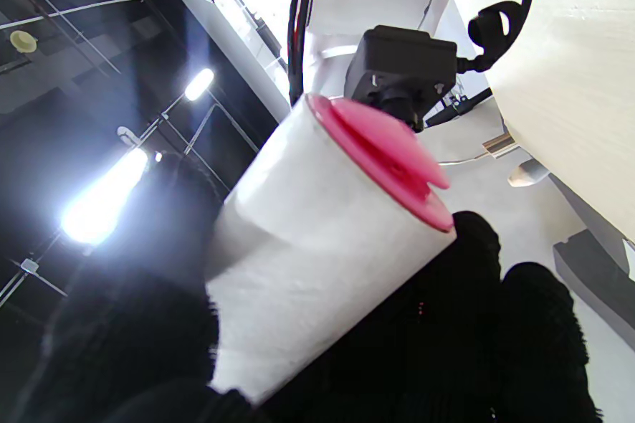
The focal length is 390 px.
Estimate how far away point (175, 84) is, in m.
4.949
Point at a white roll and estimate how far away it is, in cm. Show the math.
Position in the image: (320, 246)
Edges: (223, 208), (352, 325)
Apparent size = sqrt((352 - 223)^2 + (325 - 208)^2) = 174 px
True size: about 4.0 cm
Depth = focal length * true size / apparent size = 390 * 4.0 / 174 = 9.0 cm
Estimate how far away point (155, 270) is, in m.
0.069
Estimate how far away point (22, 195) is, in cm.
269.5
